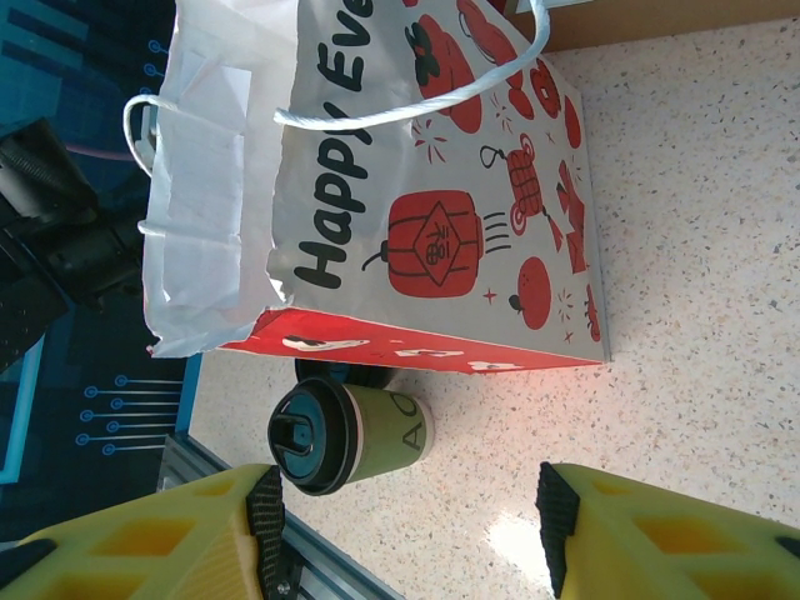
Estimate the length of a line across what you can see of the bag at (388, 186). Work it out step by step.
True span ≈ 27.9 cm
Edges: (153, 186), (589, 186)
Span in the image = 589 - 153 = 436 px
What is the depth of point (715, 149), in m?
0.306
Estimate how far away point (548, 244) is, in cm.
27.2
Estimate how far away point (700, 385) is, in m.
0.295
